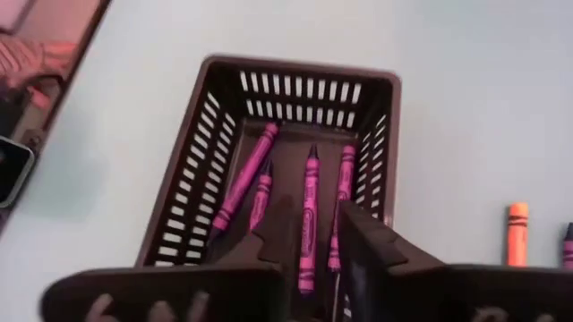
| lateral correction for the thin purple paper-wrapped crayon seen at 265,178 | left |
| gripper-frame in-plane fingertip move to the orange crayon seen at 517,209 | right by 0.130 meters; down by 0.034 meters |
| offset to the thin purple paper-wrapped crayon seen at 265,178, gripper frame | left by 0.027 meters; down by 0.022 meters; forward by 0.081 meters |
